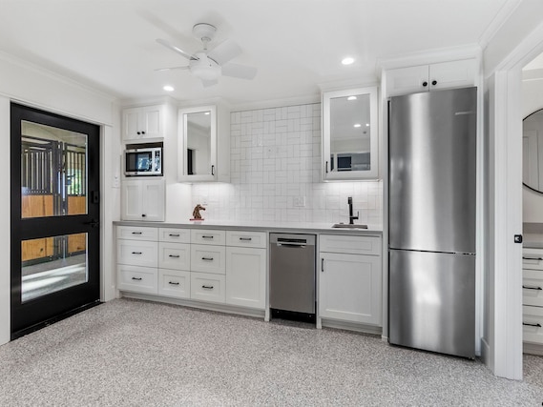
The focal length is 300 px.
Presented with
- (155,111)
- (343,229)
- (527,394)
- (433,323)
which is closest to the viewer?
(527,394)

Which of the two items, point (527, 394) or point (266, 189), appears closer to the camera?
point (527, 394)

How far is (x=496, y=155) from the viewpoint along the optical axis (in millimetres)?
2186

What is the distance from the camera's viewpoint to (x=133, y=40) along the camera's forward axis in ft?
7.82

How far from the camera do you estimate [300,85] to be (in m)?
3.36

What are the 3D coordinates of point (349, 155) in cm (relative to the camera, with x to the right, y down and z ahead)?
(82, -50, 321)

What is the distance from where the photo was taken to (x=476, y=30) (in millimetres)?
2259

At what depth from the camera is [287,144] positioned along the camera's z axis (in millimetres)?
3834

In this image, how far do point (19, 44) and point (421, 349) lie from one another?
414 centimetres

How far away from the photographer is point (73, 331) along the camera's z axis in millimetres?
2864

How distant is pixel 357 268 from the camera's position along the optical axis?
2.88 meters

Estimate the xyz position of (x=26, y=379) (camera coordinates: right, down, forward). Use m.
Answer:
(-1.70, 1.22, 2.09)

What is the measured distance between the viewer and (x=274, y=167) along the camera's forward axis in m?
3.90

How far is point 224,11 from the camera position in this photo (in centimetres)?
202

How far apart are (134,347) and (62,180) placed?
1.97 m

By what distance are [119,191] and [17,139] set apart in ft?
4.22

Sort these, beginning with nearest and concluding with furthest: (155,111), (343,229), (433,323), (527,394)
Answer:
(527,394) → (433,323) → (343,229) → (155,111)

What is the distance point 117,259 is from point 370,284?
3.06m

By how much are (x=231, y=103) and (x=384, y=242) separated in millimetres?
2575

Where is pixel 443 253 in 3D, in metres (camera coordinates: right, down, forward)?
(1.38, 0.40, 2.46)

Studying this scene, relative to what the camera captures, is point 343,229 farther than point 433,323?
Yes

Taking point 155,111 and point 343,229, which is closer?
point 343,229

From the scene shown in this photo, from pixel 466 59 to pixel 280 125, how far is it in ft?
6.61
